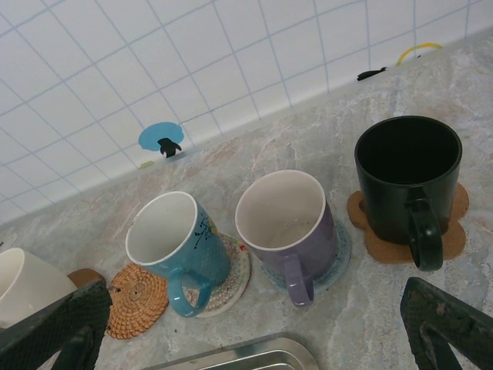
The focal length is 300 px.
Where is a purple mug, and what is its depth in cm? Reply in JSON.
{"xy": [286, 223], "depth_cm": 34.9}
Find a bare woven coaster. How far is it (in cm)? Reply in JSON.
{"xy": [137, 296], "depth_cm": 38.4}
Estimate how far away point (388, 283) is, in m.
0.285
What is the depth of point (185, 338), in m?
0.329
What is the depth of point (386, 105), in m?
0.434
